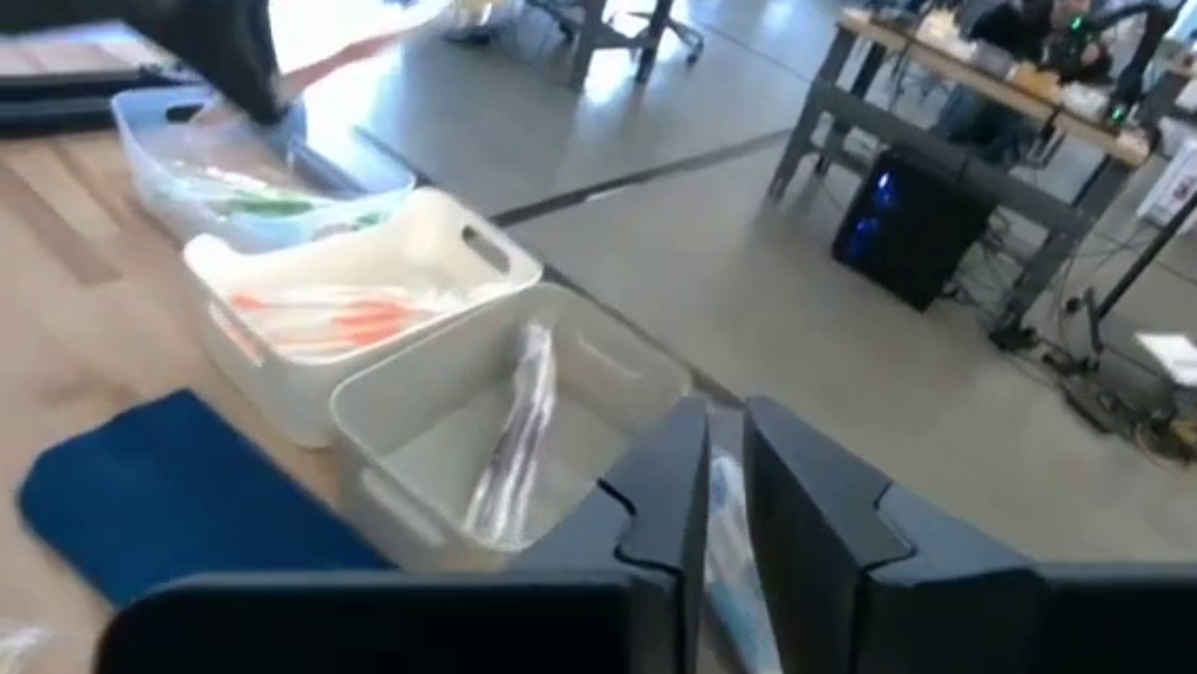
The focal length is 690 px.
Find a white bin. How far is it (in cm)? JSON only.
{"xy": [435, 249], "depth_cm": 56.3}
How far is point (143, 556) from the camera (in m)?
0.341
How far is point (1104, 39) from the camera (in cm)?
261.4
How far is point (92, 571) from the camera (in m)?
0.329
